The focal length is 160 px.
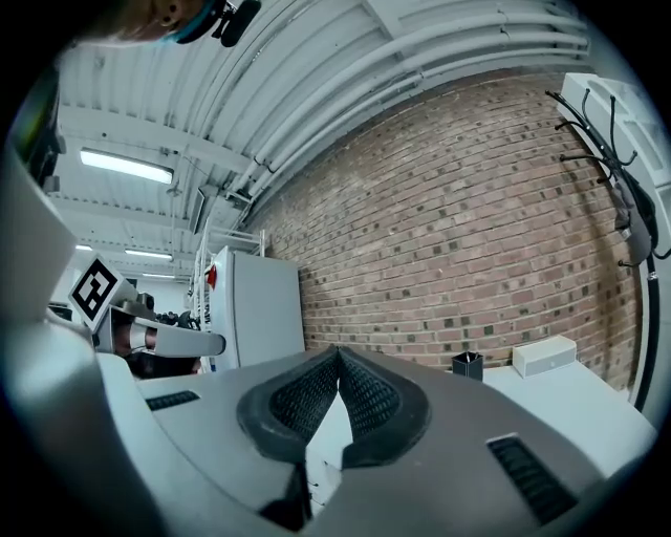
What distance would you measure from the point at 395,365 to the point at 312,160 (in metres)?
1.758

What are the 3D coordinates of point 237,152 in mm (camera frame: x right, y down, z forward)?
(-1206, -1382, 1423)

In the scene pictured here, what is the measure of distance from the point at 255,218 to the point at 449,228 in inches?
91.17

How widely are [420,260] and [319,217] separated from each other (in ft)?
2.751

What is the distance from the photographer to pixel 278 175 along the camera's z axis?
146.9 centimetres

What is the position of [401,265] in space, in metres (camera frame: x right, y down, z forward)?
(0.328, -0.020, 0.813)

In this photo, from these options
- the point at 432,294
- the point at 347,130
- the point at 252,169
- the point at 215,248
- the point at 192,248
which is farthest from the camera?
the point at 192,248

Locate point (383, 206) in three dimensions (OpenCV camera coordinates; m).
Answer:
(0.264, -0.385, 0.903)

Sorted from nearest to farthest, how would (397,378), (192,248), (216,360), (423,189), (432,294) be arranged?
1. (397,378)
2. (432,294)
3. (423,189)
4. (216,360)
5. (192,248)

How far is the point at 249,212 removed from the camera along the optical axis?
2107mm

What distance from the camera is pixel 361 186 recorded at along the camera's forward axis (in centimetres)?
101.2

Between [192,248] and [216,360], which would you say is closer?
[216,360]

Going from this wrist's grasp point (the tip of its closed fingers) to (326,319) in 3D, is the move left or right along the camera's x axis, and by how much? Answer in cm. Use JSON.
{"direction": "left", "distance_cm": 8.5}

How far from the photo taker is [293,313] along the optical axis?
3.593ft

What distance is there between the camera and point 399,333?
77.9 centimetres

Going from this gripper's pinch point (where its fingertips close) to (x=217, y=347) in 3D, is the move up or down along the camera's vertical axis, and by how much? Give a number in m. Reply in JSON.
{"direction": "down", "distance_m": 0.033}

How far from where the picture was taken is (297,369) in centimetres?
7.5

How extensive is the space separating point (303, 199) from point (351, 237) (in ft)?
2.339

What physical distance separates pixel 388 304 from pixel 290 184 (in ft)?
5.144

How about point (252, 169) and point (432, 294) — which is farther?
point (252, 169)

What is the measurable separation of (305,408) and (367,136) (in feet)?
4.847

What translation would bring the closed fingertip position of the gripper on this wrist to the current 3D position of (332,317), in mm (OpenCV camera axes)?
(-39, 276, 954)

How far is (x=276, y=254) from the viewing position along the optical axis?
1583 millimetres

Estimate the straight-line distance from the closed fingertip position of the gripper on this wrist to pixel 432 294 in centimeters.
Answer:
75.5

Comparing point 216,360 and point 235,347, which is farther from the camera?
point 216,360

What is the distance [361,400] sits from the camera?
0.078m

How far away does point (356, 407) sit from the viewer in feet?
0.262
